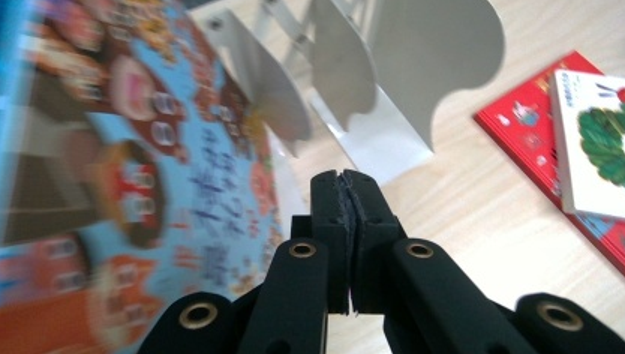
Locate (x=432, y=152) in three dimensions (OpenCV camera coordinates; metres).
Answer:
(0.135, -0.028, 0.366)

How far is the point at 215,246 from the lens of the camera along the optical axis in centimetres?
17.8

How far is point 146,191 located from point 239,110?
16.3cm

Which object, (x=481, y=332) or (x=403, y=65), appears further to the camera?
(x=403, y=65)

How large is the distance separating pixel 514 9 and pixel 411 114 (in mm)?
253

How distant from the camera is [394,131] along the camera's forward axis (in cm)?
37.4

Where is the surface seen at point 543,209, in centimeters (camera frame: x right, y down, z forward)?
(24.6, 3.4, 34.5)

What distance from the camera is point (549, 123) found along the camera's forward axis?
37.2cm

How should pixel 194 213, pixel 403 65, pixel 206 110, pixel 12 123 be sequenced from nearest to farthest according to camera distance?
pixel 12 123 → pixel 194 213 → pixel 206 110 → pixel 403 65

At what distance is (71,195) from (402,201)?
0.984 feet

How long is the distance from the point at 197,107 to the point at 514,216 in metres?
0.33

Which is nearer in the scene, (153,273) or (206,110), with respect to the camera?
(153,273)

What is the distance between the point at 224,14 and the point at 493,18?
18.9 centimetres

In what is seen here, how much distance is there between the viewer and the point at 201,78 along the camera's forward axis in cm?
21.6

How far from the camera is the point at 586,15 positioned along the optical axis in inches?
17.74

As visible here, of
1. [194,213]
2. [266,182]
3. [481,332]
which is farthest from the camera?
[266,182]

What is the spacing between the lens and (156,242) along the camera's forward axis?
130 millimetres

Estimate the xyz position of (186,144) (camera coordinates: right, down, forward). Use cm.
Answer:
(-6.7, -1.7, 17.3)

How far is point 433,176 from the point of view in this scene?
356mm

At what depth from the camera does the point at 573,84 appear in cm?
37.8

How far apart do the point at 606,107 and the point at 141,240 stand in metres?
0.48

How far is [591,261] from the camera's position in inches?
12.81

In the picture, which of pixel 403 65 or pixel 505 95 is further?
pixel 505 95
